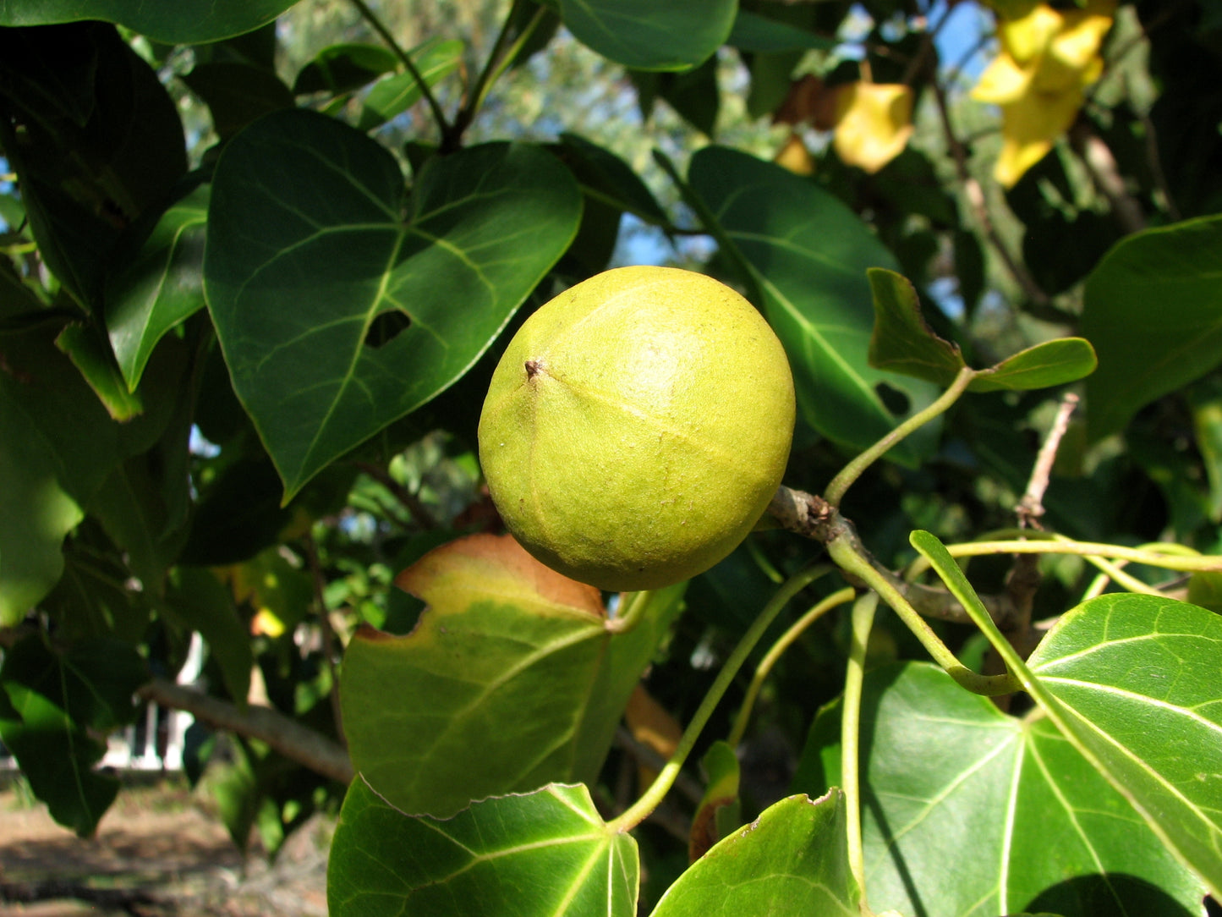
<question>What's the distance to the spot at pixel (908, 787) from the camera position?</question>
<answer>16.2 centimeters.</answer>
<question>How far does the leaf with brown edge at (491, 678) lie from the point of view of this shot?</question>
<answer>16.9 centimeters.</answer>
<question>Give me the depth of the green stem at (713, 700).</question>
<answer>15.1 centimeters.</answer>
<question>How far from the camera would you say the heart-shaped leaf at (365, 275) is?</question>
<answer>16.8 centimeters.</answer>
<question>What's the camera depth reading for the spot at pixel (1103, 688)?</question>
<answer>13.7 centimeters.</answer>
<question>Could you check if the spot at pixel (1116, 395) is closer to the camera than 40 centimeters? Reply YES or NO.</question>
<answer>YES.</answer>
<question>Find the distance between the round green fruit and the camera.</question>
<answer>13.0 centimeters.</answer>
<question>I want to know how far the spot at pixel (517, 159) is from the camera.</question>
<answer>18.1 centimeters.</answer>
